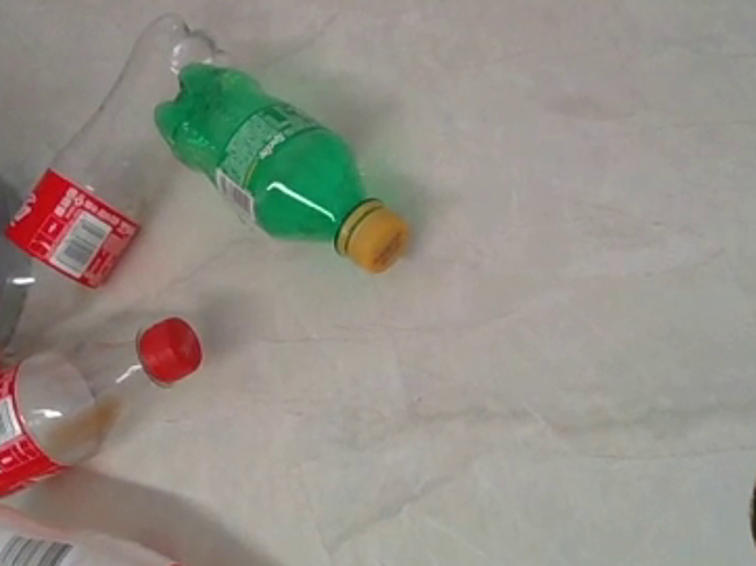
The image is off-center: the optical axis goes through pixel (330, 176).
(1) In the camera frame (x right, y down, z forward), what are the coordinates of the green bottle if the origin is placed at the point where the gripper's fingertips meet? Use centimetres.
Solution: (-2.9, -4.2, 30.4)
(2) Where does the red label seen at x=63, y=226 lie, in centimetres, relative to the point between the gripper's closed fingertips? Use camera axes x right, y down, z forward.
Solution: (-14.9, -0.7, 35.9)
